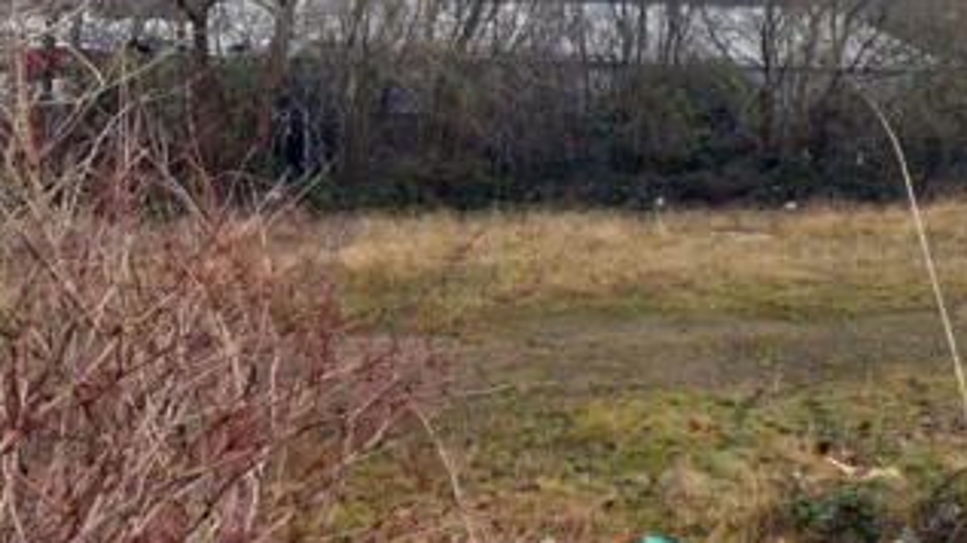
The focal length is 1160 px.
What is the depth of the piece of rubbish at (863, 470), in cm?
514.8
